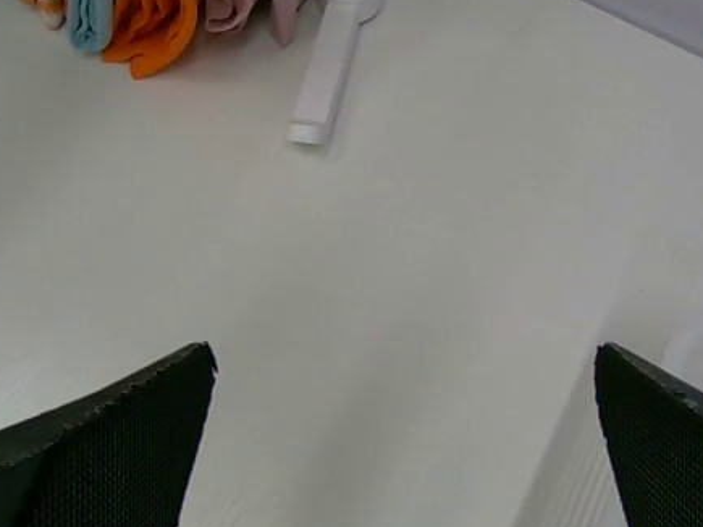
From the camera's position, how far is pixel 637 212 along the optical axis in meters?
0.516

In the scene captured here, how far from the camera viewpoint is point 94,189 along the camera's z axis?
0.516 metres

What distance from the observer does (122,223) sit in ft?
1.651

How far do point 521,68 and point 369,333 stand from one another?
30.1cm

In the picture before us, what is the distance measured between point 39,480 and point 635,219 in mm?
515

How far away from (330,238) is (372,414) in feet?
0.465

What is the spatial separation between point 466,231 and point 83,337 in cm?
29.3

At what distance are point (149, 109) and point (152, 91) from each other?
19 millimetres

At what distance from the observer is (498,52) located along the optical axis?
0.593 m

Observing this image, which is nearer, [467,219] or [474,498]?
[474,498]

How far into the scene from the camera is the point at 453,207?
51.4 centimetres

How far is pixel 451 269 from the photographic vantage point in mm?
490

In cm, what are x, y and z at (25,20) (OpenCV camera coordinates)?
(-28.9, -21.6, 59.1)

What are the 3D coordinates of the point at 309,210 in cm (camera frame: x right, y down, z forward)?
(-3.2, -4.2, 51.0)

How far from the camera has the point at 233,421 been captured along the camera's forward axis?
43.7 cm

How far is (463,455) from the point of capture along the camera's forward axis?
1.403 feet

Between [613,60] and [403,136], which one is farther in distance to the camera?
[613,60]

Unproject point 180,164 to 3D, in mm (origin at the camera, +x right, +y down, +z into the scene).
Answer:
(-137, -80, 528)

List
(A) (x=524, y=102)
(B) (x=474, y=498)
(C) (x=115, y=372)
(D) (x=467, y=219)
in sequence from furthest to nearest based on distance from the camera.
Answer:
(A) (x=524, y=102) → (D) (x=467, y=219) → (C) (x=115, y=372) → (B) (x=474, y=498)

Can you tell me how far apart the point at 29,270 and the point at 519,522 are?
1.280 feet

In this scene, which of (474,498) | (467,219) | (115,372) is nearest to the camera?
(474,498)

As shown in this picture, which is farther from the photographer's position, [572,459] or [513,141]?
[513,141]

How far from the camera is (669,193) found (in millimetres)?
525
